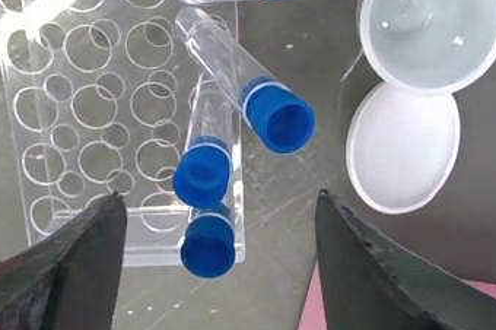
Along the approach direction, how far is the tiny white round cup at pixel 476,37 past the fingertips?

55 millimetres.

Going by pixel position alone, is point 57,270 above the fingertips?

No.

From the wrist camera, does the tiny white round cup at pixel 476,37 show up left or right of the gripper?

Right.

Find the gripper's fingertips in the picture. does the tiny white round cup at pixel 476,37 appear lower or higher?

Higher.

